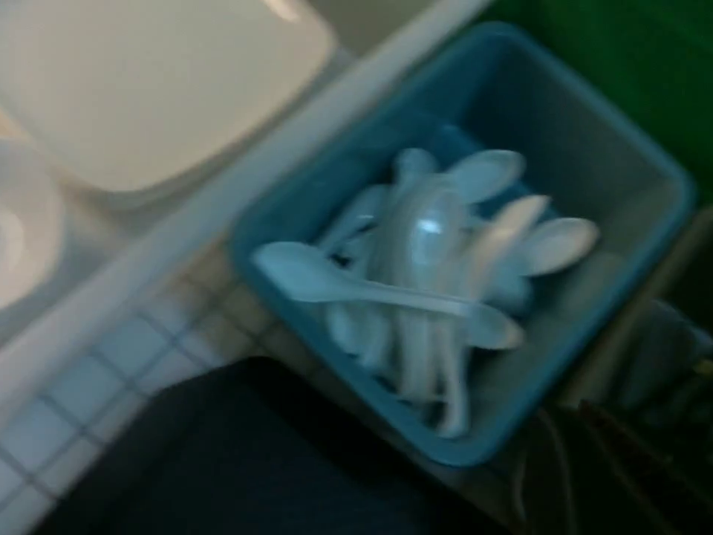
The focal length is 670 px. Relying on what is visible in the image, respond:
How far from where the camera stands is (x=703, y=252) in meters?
0.54

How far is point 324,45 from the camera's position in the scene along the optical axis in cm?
57.1

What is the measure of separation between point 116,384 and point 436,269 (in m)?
0.24

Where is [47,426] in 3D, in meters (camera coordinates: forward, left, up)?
(0.430, 0.200, -0.103)

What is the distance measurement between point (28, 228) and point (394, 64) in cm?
27.5

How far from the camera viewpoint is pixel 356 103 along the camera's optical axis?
47.6cm

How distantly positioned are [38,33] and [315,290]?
11.56 inches

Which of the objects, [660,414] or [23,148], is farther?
[660,414]

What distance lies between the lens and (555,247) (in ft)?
1.74

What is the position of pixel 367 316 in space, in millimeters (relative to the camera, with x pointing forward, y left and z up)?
(478, -8, -35)

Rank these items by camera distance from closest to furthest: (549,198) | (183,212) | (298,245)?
(183,212)
(298,245)
(549,198)

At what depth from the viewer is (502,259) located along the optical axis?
52.7cm

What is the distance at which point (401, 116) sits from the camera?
1.643 ft

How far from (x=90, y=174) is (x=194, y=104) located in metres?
0.10

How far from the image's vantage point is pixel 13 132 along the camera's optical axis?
479mm

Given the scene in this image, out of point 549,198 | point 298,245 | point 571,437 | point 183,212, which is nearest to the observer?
point 571,437

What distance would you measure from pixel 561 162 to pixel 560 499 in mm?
508

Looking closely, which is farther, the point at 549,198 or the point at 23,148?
the point at 549,198

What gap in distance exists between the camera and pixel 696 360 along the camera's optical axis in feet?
1.89

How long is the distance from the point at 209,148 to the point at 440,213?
18.2 centimetres

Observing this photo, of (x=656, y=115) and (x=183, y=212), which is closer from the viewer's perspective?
(x=183, y=212)

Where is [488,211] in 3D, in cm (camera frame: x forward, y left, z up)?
(58.7, -11.4, 4.8)

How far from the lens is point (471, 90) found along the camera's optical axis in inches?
22.34
